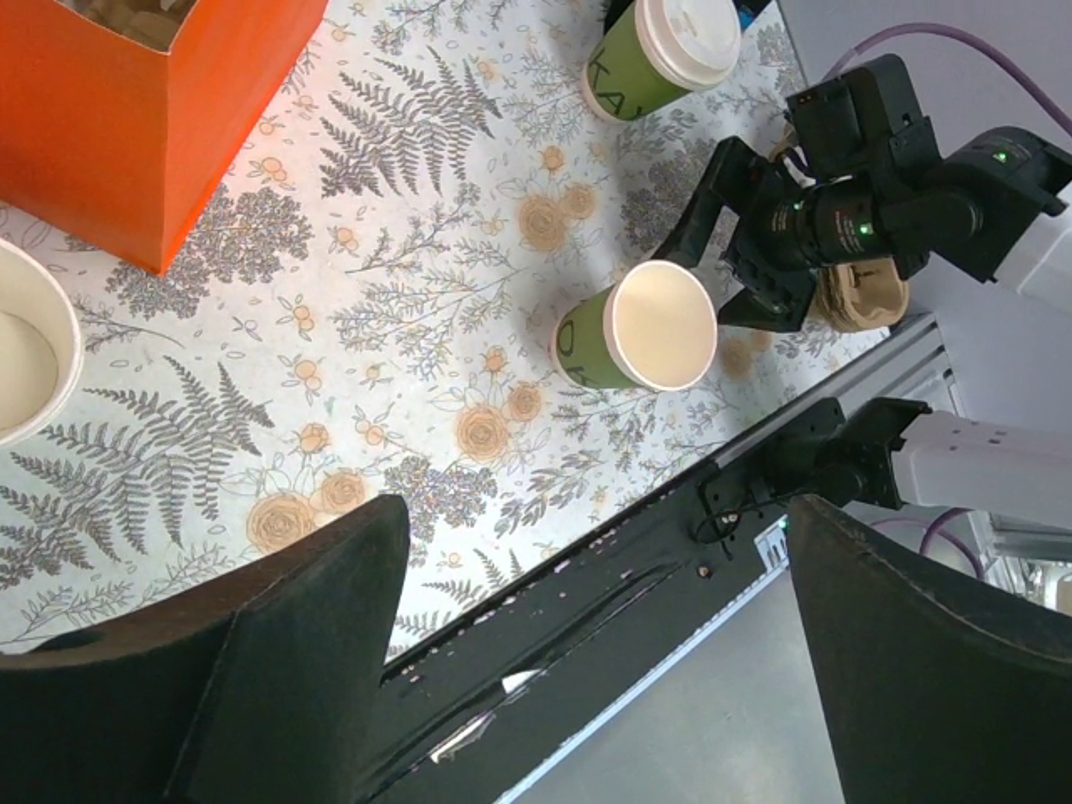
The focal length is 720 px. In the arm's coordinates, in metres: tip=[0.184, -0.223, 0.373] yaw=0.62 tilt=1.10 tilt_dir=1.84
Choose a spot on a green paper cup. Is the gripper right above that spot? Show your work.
Green paper cup: pixel (669, 49)
Going straight down, the gripper lands at: (280, 494)
Offset right in the picture ≈ 0.214 m
Offset up in the picture ≈ 0.312 m
Picture right, in the arm's axes = (cos(yaw), sin(yaw)) = (cos(0.62), sin(0.62)) = (0.814, 0.581)
Picture up, in the arm's axes = (-sin(yaw), cos(yaw)) = (-0.581, 0.814)
Move = offset right × picture right + offset up × picture up = 0.214 × (0.814, 0.581) + 0.312 × (-0.581, 0.814) = (-0.007, 0.378) m
New position = tip + move = (0.184, -0.223) + (-0.007, 0.378) = (0.177, 0.155) m
Length of the move = √((-0.007)² + 0.378²) = 0.378 m
Lined up (within 0.02 m)? 0.378 ≥ 0.02, so no
